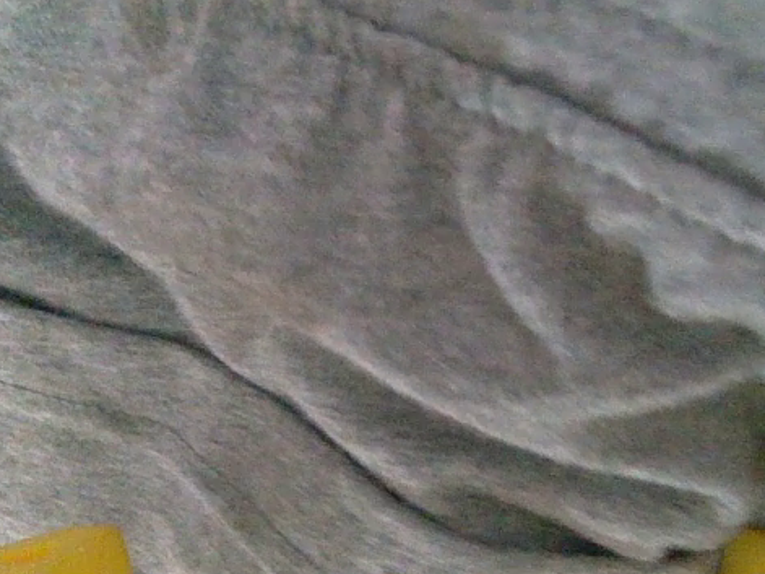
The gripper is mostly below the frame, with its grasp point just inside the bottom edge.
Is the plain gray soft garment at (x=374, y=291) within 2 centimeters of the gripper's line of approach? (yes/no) No.
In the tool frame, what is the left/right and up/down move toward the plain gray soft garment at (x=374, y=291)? Left by 0.3 inches, up by 1.5 inches.
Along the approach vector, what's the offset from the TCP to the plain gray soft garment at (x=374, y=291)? 0.5 inches.
